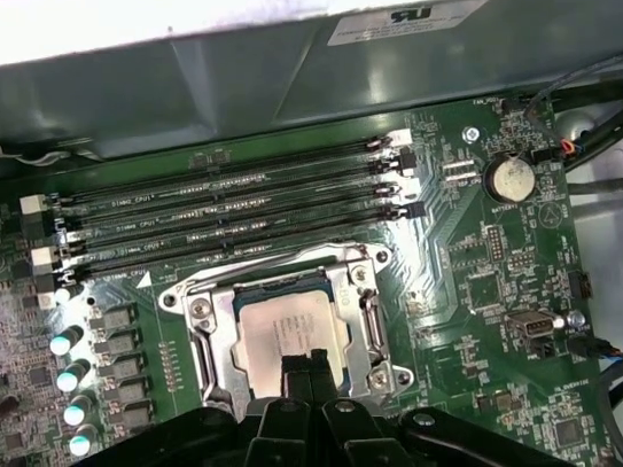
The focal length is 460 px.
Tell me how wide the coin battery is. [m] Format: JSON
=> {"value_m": 0.024}
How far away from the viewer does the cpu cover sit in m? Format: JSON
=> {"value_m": 0.197}
